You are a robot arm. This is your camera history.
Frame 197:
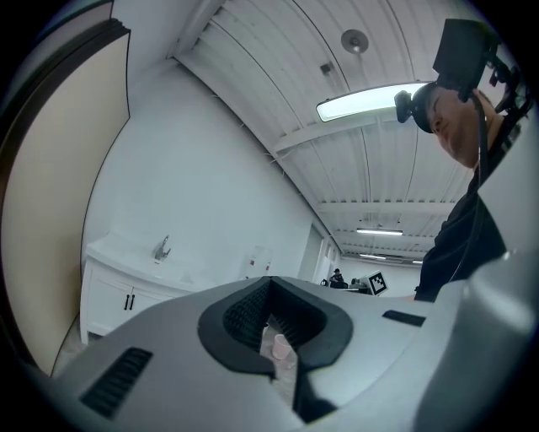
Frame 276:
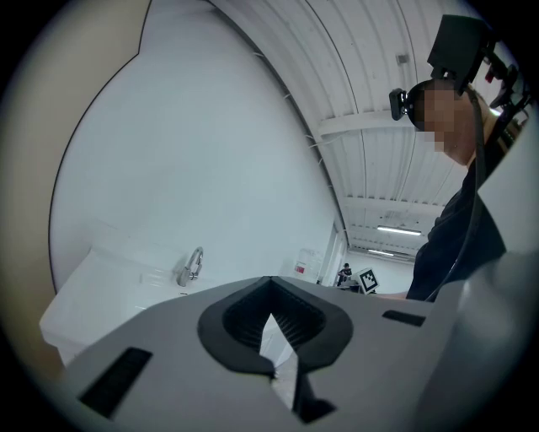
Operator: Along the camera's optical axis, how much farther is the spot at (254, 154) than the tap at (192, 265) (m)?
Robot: It's 0.31 meters deeper.
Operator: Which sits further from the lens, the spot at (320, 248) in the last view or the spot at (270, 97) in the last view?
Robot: The spot at (320, 248) in the last view lies farther out.
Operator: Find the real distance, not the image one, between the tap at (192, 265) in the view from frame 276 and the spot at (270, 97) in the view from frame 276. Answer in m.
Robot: I'd say 1.65 meters.
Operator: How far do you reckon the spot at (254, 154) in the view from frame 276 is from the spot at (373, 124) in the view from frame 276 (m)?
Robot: Around 1.38 meters.
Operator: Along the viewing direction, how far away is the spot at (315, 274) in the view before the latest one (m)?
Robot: Somewhere near 3.99 meters.
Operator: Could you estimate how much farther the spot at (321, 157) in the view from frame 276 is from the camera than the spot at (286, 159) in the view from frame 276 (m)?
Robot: by 0.72 meters
